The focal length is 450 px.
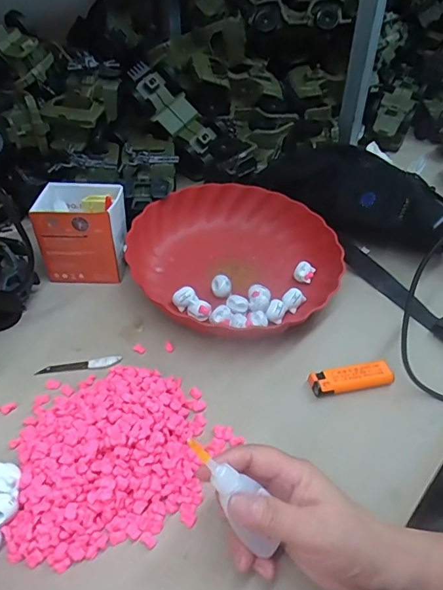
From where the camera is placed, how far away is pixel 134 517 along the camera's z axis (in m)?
0.341

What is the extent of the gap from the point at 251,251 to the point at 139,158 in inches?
7.44

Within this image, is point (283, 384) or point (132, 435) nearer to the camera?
point (132, 435)

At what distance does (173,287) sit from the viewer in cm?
52.1

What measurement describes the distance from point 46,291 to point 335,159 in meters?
0.404

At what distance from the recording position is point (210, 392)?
424 mm

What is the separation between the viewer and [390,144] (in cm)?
86.7

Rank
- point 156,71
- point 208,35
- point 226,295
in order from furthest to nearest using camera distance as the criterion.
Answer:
point 208,35, point 156,71, point 226,295

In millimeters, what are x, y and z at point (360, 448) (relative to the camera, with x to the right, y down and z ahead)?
(121, 134, 395)

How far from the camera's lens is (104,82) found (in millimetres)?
685

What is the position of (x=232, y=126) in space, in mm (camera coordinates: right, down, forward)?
(20, -287, 759)

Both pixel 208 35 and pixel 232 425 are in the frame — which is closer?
pixel 232 425

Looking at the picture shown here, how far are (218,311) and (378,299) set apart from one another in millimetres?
193

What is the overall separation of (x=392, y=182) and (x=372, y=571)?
0.445 metres

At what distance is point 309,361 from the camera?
454 millimetres

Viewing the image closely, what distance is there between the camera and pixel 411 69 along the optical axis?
1014 mm

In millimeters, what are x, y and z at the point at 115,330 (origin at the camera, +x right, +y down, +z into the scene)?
(-116, 39, 493)

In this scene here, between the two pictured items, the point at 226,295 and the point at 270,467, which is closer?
the point at 270,467

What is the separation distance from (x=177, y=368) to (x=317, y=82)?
0.668 metres

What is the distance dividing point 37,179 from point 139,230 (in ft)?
0.620

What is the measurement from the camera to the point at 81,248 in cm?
50.9

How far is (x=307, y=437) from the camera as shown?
395mm

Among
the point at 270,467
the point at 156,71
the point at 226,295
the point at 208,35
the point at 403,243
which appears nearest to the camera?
the point at 270,467
